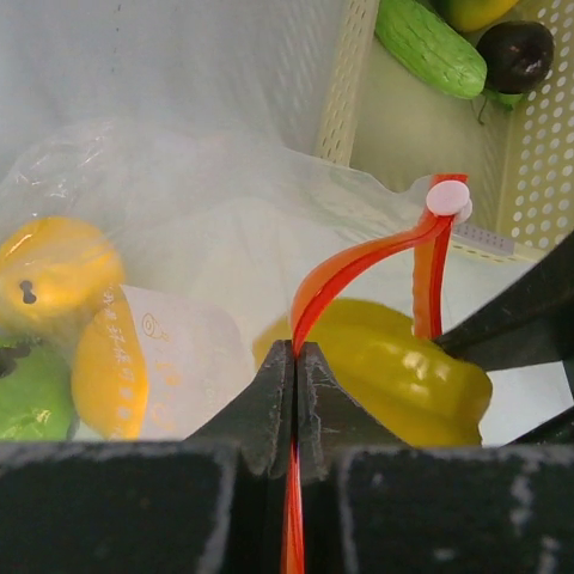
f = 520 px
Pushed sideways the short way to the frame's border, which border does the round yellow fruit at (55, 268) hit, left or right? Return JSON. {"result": "left"}
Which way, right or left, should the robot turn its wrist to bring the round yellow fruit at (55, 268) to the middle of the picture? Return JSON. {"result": "left"}
